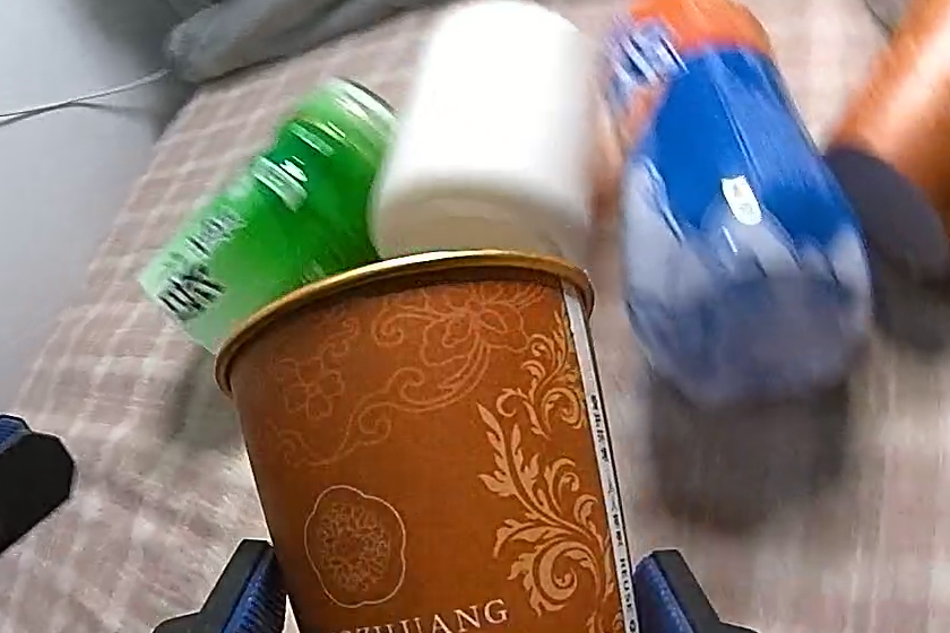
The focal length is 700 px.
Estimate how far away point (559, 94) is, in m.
0.21
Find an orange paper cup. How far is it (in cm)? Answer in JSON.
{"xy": [420, 405], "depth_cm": 9.8}
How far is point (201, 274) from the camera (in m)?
0.24
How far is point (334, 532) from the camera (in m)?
0.10
